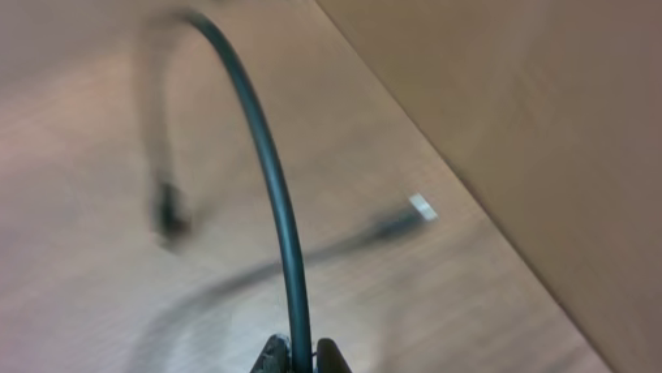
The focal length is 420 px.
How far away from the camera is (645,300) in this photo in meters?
0.17

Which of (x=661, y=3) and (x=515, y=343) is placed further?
(x=515, y=343)

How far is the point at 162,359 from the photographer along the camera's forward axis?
207 mm

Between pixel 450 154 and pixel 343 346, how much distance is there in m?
0.13

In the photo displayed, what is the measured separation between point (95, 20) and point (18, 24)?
4.8 centimetres

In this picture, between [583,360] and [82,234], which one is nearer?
[583,360]

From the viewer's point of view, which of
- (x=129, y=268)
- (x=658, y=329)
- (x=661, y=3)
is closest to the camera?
(x=661, y=3)

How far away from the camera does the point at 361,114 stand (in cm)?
27.5

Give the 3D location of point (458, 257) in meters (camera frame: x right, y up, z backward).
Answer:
(0.068, -0.038, -0.229)

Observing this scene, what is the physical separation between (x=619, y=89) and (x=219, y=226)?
0.19 meters

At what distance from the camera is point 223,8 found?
0.33 m

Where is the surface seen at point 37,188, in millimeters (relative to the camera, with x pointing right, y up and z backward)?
(-185, -1, -256)

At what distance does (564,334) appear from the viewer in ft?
0.69

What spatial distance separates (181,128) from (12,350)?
156 mm

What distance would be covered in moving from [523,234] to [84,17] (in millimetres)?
320

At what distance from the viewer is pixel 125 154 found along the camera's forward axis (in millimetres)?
265

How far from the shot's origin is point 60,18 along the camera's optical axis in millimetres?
288

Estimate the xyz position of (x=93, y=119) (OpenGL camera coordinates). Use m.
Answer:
(-0.161, 0.045, -0.280)

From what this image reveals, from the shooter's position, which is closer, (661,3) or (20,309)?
(661,3)

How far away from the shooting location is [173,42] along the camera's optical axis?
12.22 inches

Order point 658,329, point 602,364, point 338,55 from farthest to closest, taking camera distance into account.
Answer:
1. point 338,55
2. point 602,364
3. point 658,329

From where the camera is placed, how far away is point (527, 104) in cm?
18.4

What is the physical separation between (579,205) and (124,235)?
23.3 centimetres
